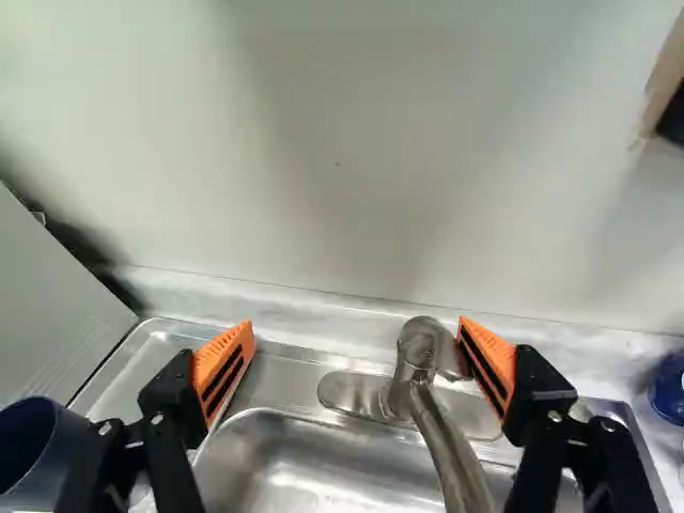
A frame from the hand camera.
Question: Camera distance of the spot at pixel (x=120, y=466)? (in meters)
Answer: 0.100m.

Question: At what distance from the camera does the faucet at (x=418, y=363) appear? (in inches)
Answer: 9.8in.

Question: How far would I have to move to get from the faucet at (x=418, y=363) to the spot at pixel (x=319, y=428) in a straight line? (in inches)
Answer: 8.4in.

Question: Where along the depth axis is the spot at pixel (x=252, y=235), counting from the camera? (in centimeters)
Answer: 35.0cm.

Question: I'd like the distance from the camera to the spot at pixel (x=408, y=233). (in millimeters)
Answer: 296mm.

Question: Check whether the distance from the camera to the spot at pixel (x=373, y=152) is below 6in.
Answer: Nope.

